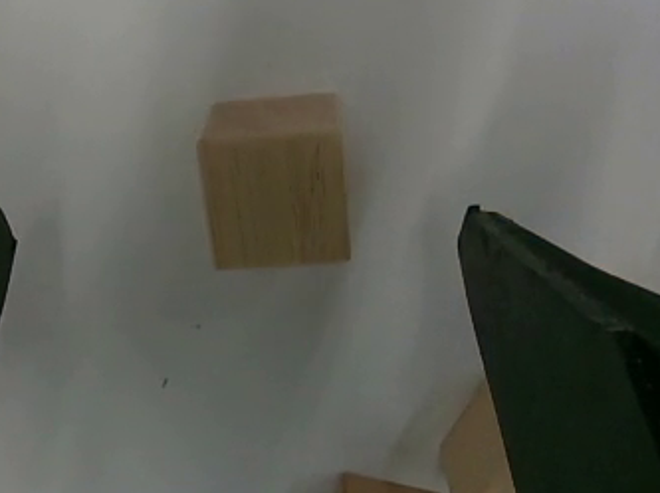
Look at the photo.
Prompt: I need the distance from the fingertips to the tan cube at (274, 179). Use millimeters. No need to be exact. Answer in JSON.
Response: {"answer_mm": 15}

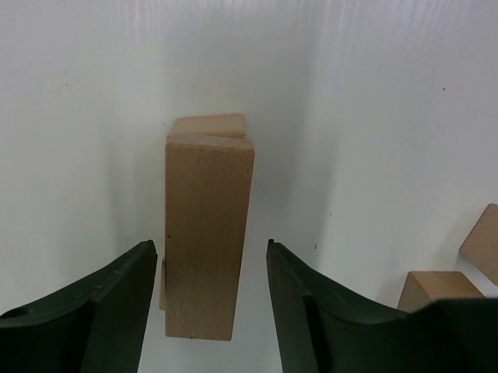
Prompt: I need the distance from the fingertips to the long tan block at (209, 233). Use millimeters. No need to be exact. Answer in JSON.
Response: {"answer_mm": 27}

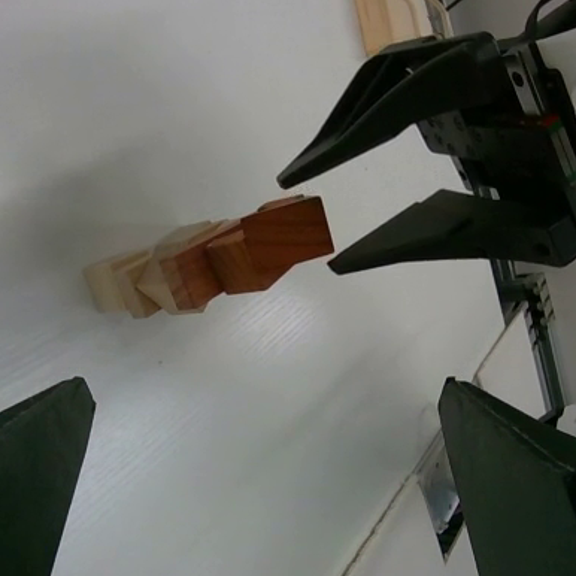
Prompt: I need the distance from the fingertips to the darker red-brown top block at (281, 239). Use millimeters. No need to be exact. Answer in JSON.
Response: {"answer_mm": 155}

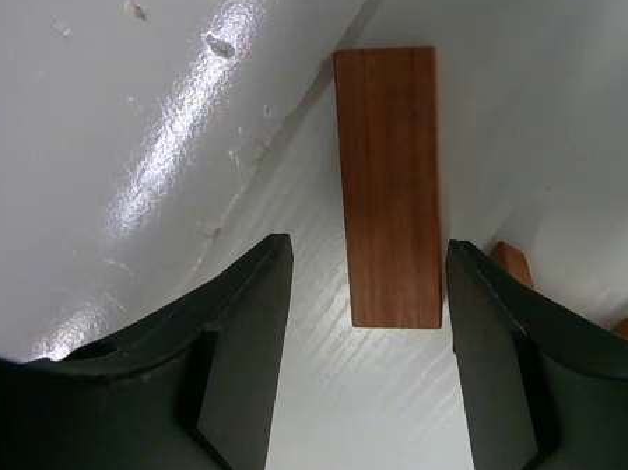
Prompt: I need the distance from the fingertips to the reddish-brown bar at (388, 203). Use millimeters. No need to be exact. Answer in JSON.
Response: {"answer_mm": 24}

